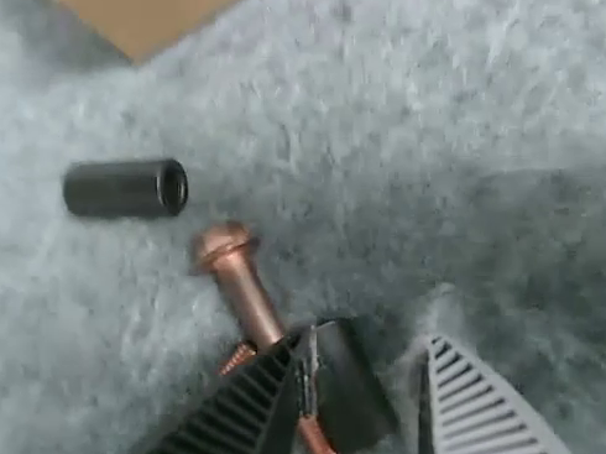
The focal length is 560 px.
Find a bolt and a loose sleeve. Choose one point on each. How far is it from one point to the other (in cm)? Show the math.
Bolt: at (241, 290), depth ~ 16.1 cm
Loose sleeve: at (128, 188), depth ~ 16.7 cm
Difference across the image ~ 4.6 cm
Depth difference = 16.7 - 16.1 = 0.6 cm
Distance = sqrt(difference across the image**2 + depth difference**2) = sqrt(4.6**2 + 0.6**2) = 4.6 cm
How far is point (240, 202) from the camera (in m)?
0.173
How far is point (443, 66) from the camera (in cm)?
16.5
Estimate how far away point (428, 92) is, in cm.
16.4
